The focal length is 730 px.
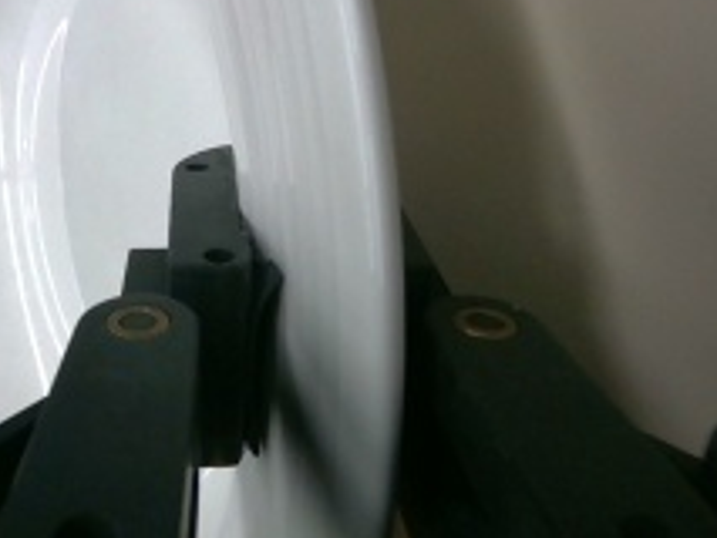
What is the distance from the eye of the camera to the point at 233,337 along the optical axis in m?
0.084

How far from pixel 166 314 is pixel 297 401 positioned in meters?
0.019

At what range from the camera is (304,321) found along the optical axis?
3.22 inches

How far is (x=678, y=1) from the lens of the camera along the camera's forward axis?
88mm

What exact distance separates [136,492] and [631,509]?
0.036 meters

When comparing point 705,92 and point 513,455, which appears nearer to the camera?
point 513,455

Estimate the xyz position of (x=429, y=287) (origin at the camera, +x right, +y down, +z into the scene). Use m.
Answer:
(0.008, 0.002, 0.088)

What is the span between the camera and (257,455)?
0.097 metres

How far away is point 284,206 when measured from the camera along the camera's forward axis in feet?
0.277

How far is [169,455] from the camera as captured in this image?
5.8cm

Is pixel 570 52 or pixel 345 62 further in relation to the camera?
pixel 570 52

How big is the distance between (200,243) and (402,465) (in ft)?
0.113

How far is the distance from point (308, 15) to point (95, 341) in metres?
0.040

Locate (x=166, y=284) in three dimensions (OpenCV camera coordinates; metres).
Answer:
(-0.025, 0.002, 0.091)

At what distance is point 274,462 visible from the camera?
0.093m

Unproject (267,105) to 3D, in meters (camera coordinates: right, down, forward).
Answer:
(-0.011, -0.020, 0.087)

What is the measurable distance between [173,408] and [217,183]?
4.8cm

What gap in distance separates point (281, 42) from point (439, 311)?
0.112 ft

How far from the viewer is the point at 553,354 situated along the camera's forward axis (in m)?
0.075

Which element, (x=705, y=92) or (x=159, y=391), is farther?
(x=705, y=92)

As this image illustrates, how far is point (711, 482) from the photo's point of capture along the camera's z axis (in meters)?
0.068
